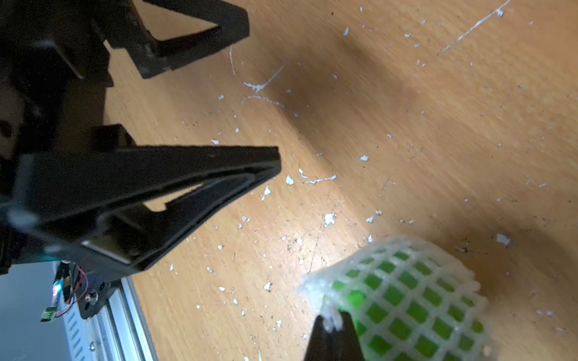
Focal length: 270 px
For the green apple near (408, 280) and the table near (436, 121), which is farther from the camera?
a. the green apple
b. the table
b. the table
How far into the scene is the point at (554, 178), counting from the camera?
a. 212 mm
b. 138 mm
b. 138 mm
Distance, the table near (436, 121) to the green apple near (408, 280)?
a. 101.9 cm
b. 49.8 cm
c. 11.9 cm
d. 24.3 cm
c. 11.9 cm
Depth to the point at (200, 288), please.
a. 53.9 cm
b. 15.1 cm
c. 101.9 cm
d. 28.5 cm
d. 28.5 cm
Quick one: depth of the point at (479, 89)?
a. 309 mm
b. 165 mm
b. 165 mm
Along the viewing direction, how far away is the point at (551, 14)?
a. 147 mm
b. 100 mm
a. 147 mm
